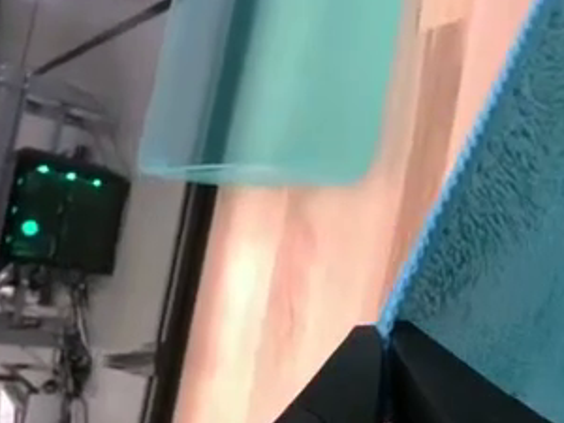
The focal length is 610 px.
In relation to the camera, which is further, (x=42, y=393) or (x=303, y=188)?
(x=42, y=393)

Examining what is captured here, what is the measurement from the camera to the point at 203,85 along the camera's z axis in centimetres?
49.2

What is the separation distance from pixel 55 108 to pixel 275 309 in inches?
128.53

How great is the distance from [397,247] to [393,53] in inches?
4.66

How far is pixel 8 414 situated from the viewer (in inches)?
127.66

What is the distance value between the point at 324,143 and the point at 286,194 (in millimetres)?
48

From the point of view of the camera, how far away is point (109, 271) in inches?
114.23

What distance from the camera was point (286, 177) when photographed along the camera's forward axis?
16.27 inches

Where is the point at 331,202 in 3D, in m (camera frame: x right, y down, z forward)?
(0.031, -0.006, 0.379)

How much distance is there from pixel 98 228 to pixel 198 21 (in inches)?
99.60

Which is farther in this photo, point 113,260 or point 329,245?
point 113,260

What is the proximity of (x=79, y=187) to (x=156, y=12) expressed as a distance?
0.942 metres

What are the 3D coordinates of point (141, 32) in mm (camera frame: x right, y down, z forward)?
(-700, -896, 3173)

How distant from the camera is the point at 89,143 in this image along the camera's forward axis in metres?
3.406

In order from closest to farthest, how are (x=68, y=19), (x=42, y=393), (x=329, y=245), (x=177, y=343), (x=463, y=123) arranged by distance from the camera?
1. (x=463, y=123)
2. (x=329, y=245)
3. (x=177, y=343)
4. (x=42, y=393)
5. (x=68, y=19)

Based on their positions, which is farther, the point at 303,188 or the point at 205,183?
the point at 205,183

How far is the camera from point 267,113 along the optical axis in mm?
457

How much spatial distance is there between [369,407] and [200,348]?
0.408 metres

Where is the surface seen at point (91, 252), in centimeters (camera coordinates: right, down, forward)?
(-88.0, 19.5, 287.8)

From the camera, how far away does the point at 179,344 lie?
0.479 meters

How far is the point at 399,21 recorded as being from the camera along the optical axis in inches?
14.38

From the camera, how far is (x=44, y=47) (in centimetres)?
442.0

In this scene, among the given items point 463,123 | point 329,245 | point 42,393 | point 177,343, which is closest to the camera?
point 463,123
